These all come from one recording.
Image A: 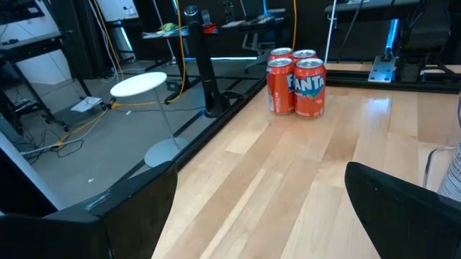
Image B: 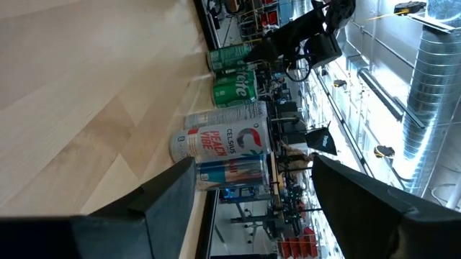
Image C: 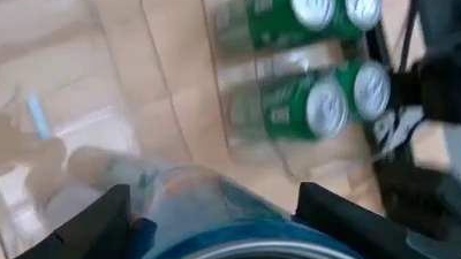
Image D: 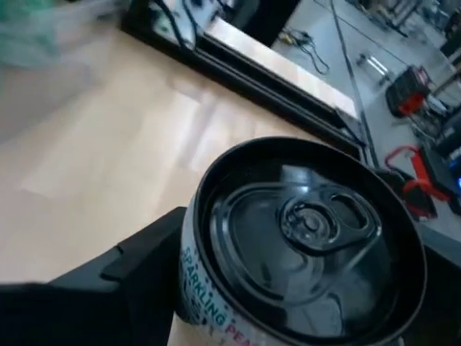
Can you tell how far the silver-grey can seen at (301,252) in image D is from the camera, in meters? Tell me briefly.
The depth is 0.07 meters.
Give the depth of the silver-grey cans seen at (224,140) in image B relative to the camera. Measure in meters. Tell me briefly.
I'd say 0.35 meters.
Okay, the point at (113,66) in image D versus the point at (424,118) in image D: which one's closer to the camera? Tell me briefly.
Going with the point at (113,66) in image D.
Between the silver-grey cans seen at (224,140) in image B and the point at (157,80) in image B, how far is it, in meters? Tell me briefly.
About 0.14 meters.
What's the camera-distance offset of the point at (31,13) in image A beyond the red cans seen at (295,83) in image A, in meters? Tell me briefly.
Roughly 2.99 meters.
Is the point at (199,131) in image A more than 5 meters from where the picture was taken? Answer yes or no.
No
